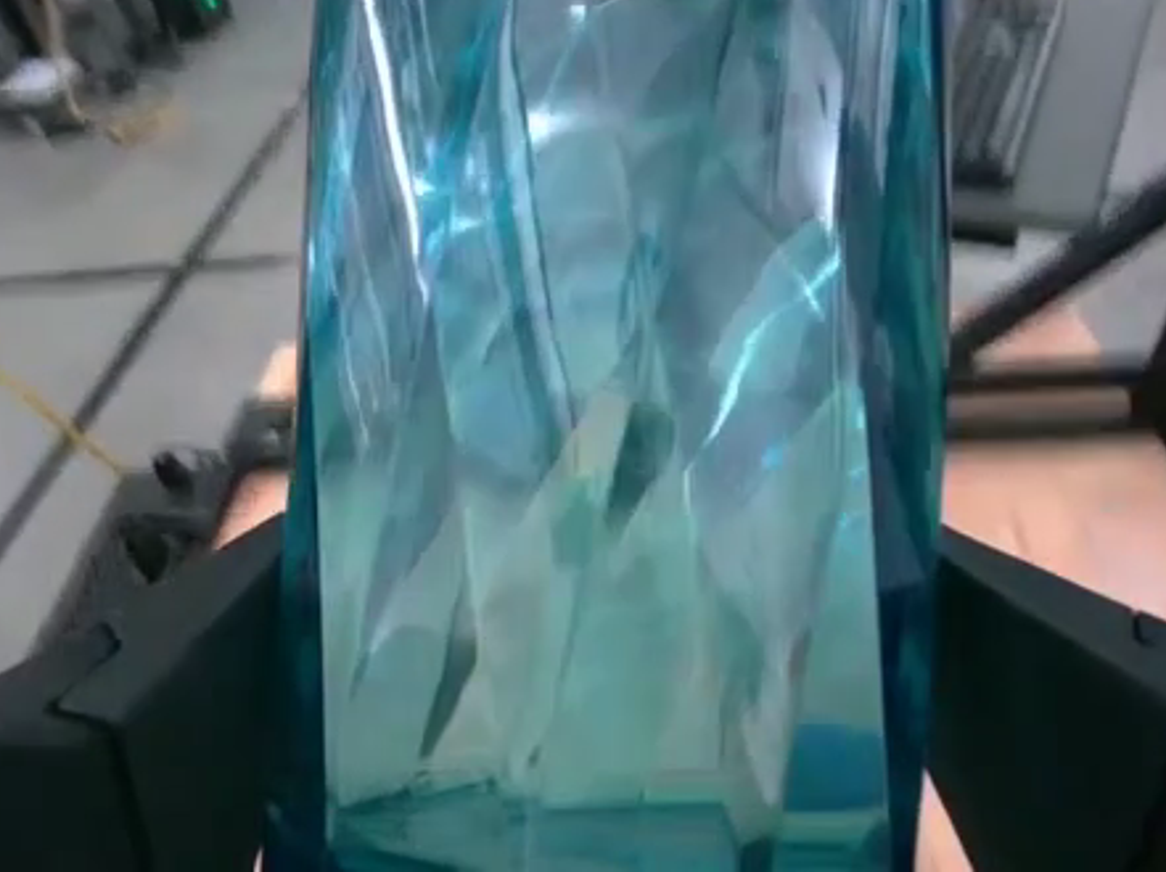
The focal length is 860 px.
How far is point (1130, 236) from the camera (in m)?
0.531
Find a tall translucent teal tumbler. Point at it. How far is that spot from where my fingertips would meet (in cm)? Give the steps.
Where the fingertips would meet: pixel (592, 552), depth: about 11.0 cm
Tall translucent teal tumbler: pixel (604, 646), depth: about 7.4 cm
Ahead = object depth - fingertip depth = 7.4 - 11.0 = -3.6 cm
Right of the fingertips: about -0.2 cm
Down from the fingertips: about 0.2 cm
Distance = sqrt(ahead^2 + right^2 + down^2) = sqrt((-3.6)^2 + (-0.2)^2 + 0.2^2) = 3.6 cm
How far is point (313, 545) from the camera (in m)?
0.078
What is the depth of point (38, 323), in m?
2.714
